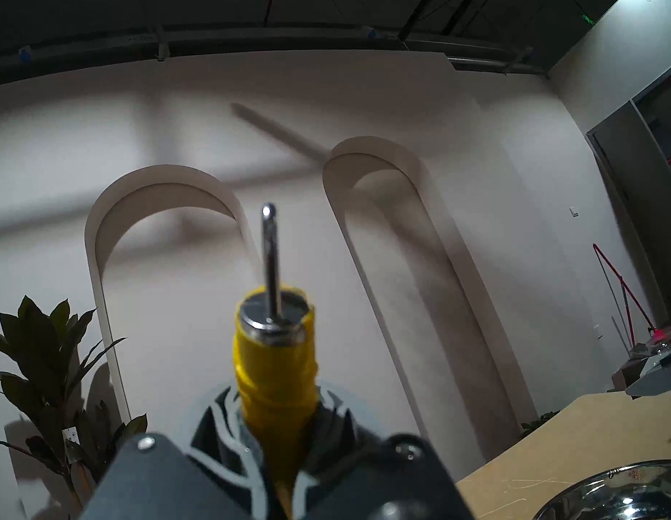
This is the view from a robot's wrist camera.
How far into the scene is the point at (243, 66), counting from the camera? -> 2.19 metres
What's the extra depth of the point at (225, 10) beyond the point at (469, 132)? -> 0.64 metres
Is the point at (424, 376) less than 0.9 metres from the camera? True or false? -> false
